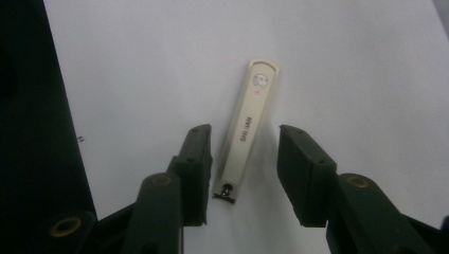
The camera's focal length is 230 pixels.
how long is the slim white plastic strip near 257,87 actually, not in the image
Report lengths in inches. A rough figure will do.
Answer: 3 inches.
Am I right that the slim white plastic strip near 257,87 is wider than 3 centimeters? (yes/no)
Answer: No.
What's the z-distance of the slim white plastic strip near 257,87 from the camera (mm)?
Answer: 116 millimeters.
